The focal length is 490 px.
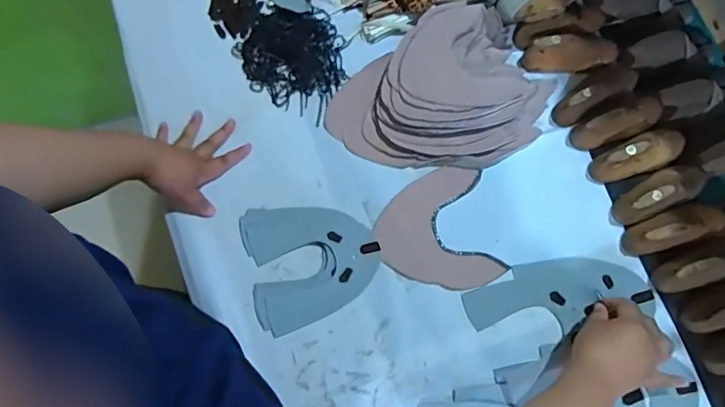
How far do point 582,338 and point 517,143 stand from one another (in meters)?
0.271

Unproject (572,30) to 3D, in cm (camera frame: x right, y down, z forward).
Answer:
(30.1, -24.8, 70.7)

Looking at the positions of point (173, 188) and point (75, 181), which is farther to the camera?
point (173, 188)

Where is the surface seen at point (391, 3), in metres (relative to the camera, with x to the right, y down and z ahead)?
(0.044, -0.302, 0.740)

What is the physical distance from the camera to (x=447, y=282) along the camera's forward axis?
2.161ft

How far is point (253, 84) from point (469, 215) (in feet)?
1.210

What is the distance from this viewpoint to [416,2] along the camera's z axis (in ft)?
2.382

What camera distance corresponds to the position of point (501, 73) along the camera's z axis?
70.4cm

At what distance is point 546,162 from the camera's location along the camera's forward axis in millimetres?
698

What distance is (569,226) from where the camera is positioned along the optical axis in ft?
2.204

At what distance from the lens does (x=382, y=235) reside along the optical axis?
66.9 centimetres

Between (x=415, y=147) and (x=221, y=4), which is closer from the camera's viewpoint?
(x=415, y=147)

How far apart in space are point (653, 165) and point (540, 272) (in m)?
0.214

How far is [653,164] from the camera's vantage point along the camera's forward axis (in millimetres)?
664

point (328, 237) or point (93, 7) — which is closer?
point (328, 237)

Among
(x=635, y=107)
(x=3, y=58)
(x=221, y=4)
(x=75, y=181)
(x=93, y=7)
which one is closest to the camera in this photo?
(x=75, y=181)

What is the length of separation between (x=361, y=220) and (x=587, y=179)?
12.72 inches

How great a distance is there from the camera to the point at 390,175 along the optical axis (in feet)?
2.261

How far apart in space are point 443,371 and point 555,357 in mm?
143

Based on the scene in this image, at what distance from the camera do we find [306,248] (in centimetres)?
66.4

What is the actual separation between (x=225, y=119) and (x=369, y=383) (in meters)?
0.416

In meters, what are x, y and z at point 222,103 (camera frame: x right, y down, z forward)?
(-0.205, -0.147, 0.718)

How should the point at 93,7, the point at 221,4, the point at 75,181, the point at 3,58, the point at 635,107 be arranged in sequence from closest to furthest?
the point at 75,181 < the point at 635,107 < the point at 221,4 < the point at 93,7 < the point at 3,58
